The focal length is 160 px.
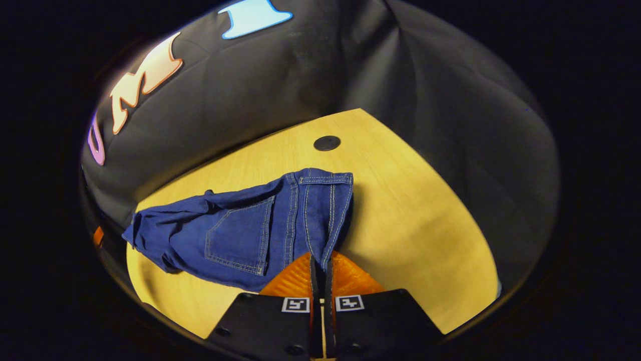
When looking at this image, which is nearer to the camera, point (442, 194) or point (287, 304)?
point (287, 304)

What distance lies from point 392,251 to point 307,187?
13.3cm

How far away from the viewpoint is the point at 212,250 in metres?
0.159

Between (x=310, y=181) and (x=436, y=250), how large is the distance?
0.184 m

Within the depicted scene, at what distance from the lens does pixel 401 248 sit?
14.9cm

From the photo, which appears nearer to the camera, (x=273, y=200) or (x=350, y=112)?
(x=273, y=200)

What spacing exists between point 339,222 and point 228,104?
336 millimetres

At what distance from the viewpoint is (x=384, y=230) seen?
16.9cm

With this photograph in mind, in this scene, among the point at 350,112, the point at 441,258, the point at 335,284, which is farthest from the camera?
the point at 350,112

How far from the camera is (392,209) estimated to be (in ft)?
0.609

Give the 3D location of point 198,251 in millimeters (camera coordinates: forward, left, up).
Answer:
(159, 177, -110)

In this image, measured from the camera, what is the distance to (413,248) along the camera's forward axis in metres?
0.145

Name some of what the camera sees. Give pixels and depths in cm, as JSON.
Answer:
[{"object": "back pocket", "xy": [240, 235], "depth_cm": 17.4}, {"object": "waistband", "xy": [325, 200], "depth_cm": 17.6}]

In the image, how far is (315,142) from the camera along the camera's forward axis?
1.019 ft

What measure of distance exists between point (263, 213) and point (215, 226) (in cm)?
8.5

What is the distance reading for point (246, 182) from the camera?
278 mm

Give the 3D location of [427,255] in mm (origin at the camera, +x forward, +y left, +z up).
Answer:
(134, -120, -91)

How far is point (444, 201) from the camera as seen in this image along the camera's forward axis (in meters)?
0.173
